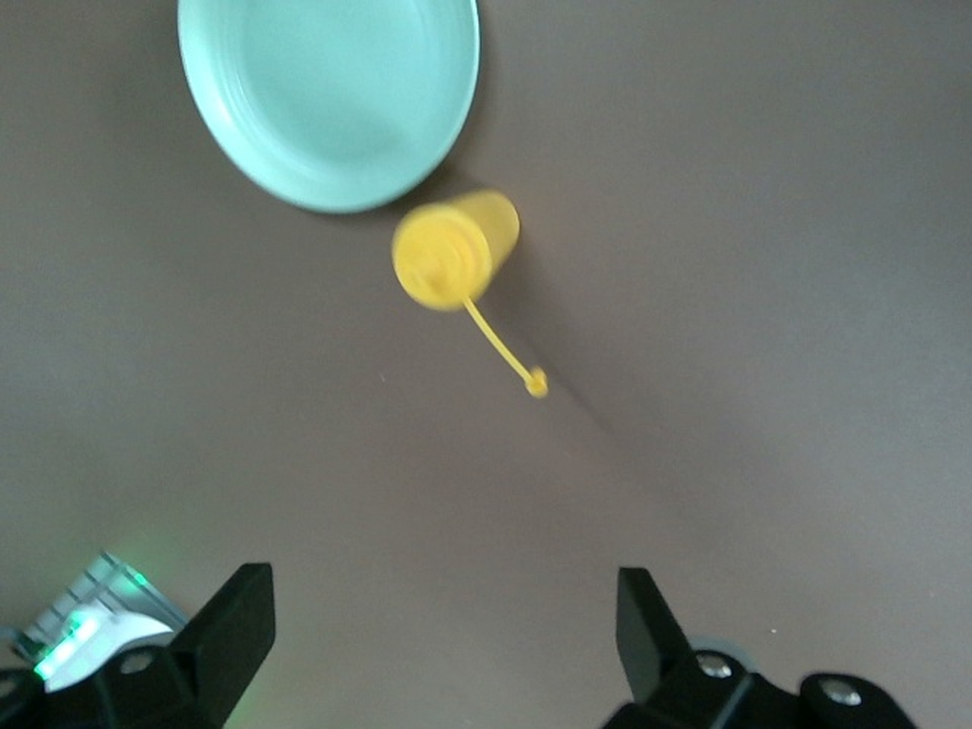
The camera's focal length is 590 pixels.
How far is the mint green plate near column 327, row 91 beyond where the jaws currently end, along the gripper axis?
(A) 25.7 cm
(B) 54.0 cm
(A) 25.7 cm
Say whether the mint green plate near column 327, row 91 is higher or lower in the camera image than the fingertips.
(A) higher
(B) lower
(A) higher
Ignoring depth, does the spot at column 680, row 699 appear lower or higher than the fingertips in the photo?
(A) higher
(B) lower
(B) lower
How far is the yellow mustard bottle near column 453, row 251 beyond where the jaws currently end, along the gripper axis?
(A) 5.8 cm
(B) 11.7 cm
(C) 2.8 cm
(B) 11.7 cm
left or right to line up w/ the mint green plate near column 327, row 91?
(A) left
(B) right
(A) left
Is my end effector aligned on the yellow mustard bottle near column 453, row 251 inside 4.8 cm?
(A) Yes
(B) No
(B) No
